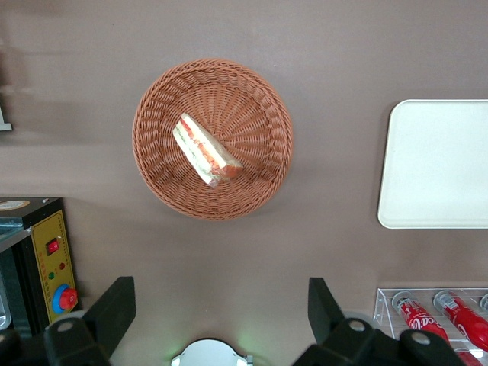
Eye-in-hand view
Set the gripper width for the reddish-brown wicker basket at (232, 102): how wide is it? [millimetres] Approximately 288mm
